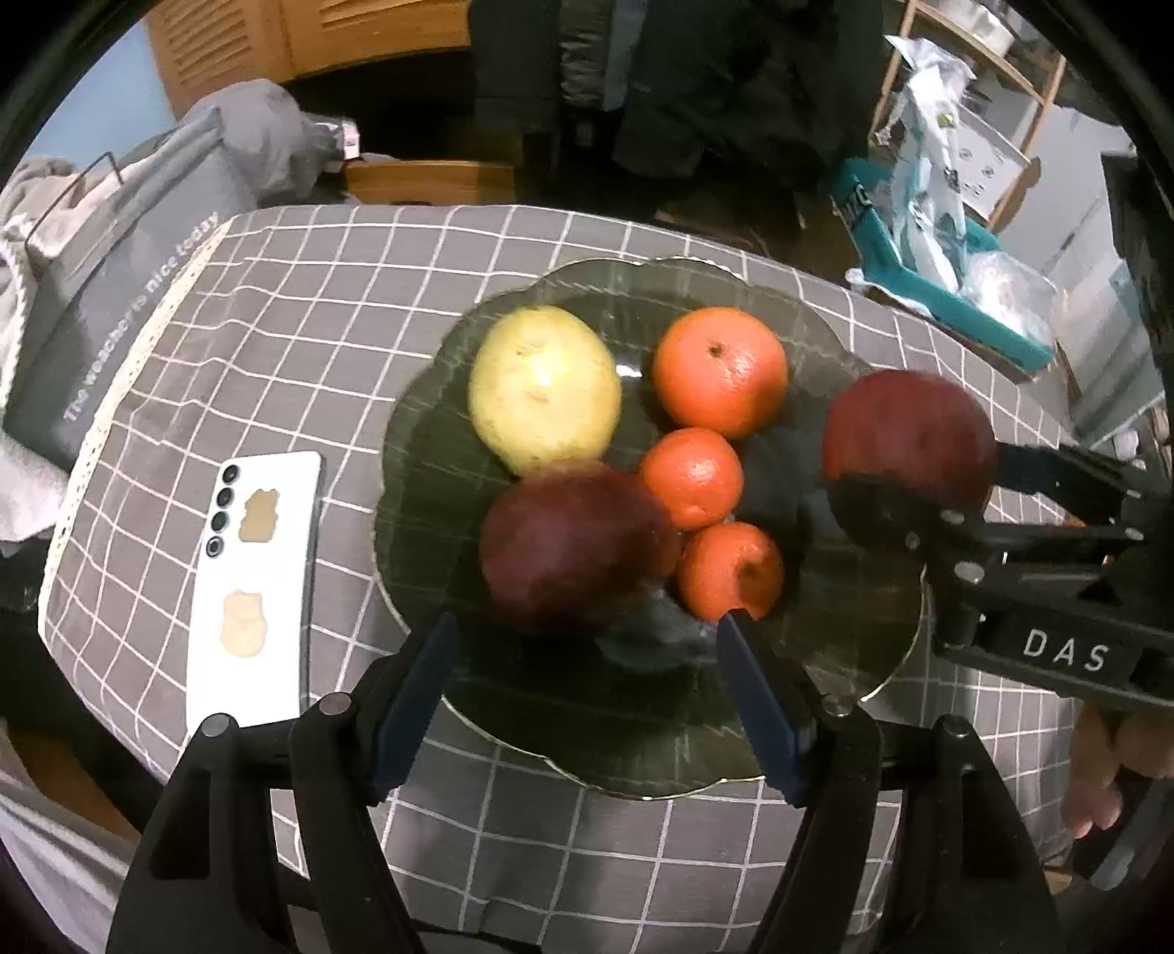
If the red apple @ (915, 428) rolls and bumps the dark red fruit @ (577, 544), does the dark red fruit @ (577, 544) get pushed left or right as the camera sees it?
Left
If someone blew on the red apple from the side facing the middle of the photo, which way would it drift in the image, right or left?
Right
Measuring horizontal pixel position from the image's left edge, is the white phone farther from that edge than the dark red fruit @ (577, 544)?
No
